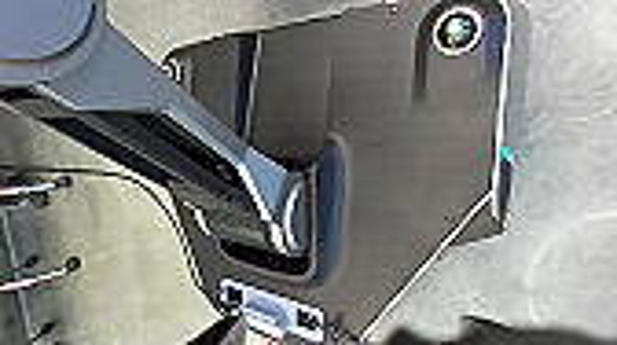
3D dist the spot at pixel 97,324 to the spot at pixel 258,126 (meters):
1.82
3D dist the spot at pixel 225,299 to the spot at pixel 86,247 (meters):
1.49
3D dist the spot at pixel 78,255 to the spot at pixel 321,313 (meters):
1.81
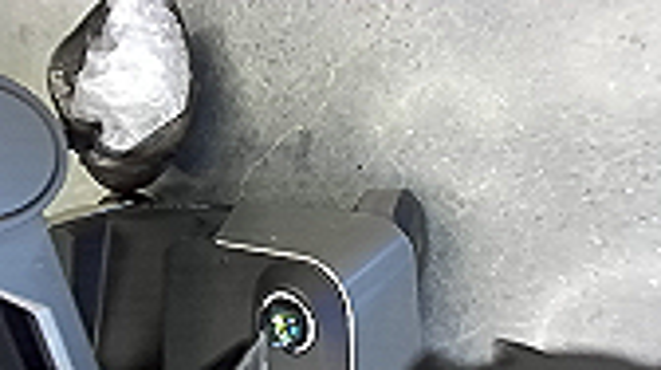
3D dist the spot at pixel 218,167 to the spot at pixel 450,316 (meters):
0.49
3D dist the spot at pixel 474,179 to the spot at pixel 210,163 (meters):
0.49
3D dist the spot at pixel 458,269 to the spot at pixel 407,352 (meters):
0.19
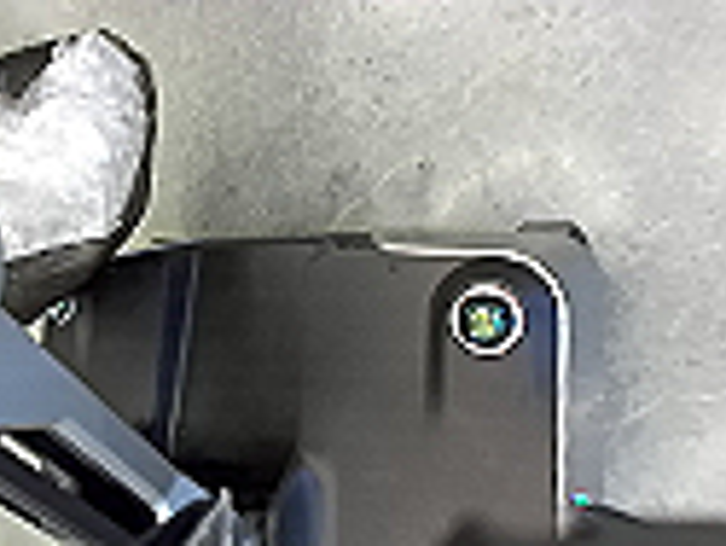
3D dist the spot at pixel 113,159 to the spot at pixel 554,351 (meters):
0.40
3D dist the spot at pixel 624,206 to the spot at pixel 333,496 (meters):
0.45
3D dist the spot at pixel 479,328 to the spot at pixel 270,136 (meters):
0.55
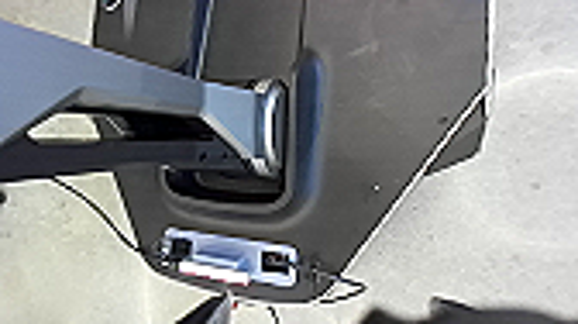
3D dist the spot at pixel 139,198 to the spot at pixel 442,49 (meters):
0.49
3D dist the spot at pixel 218,243 to the spot at pixel 63,236 (meters):
0.96
3D dist the spot at pixel 239,18 to the spot at pixel 215,249 (meters):
0.37
